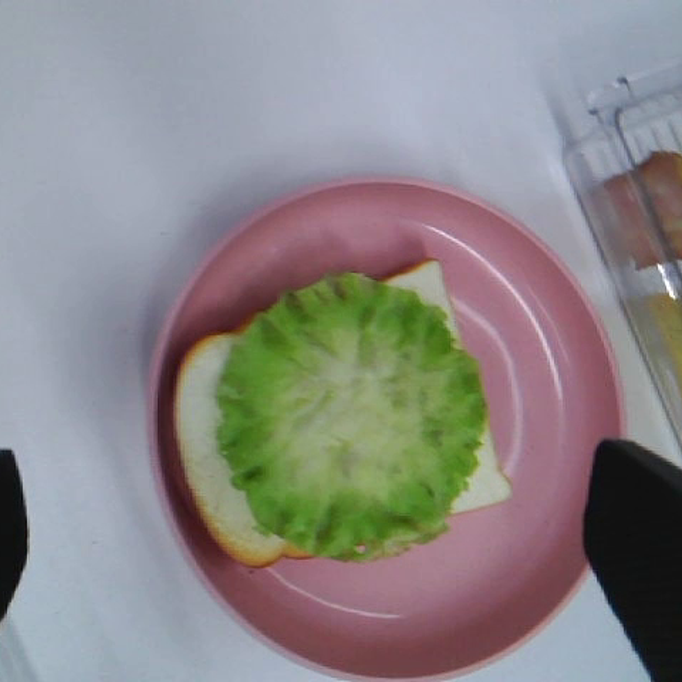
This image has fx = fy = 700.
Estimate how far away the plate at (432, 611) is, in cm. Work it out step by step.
Actual size ≈ 20.5 cm
Edges: (151, 429), (621, 429)
Apparent size = 621 - 151 = 470 px
Distance from the camera = focal length * actual size / apparent size = 700 * 20.5 / 470 = 30.5 cm
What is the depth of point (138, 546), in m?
0.303
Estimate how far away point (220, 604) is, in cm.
27.8
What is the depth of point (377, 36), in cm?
34.1
